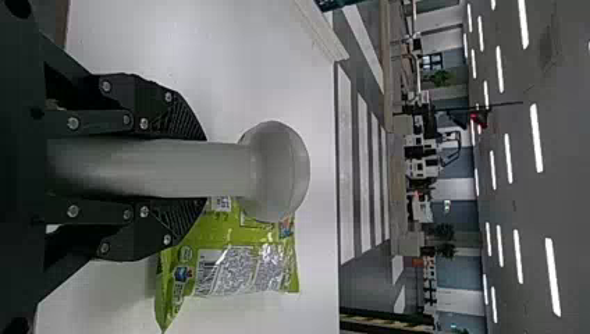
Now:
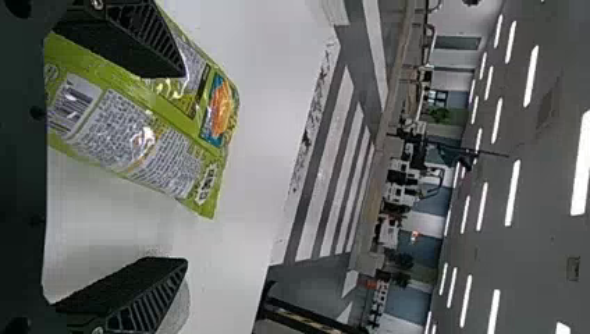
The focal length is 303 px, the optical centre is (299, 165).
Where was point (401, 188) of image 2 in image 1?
[421, 162]
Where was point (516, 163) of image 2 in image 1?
[532, 106]
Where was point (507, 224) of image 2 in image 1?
[539, 171]
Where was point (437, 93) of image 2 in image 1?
[431, 58]
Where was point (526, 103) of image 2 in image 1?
[525, 45]
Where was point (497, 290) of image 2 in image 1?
[548, 239]
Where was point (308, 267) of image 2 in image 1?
[355, 266]
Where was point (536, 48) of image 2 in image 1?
out of view
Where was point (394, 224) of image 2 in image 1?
[424, 199]
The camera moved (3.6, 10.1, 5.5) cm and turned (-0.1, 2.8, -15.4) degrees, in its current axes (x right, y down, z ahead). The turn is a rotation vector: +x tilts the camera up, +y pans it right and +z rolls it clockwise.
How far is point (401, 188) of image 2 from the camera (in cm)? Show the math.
Match in image 1: (421, 162)
Lens distortion: small
Without the rotation = (421, 162) rotated by (0.1, -2.8, 15.4) degrees = (401, 192)
Parallax in y = 192 - 188 = 4 px, too small to triangulate
Depth ≈ 890.2 cm
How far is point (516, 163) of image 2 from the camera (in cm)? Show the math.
Match in image 1: (532, 106)
Lens distortion: small
Without the rotation = (532, 106) rotated by (0.1, -2.8, 15.4) degrees = (516, 167)
Parallax in y = 167 - 163 = 4 px, too small to triangulate
Depth ≈ 574.1 cm
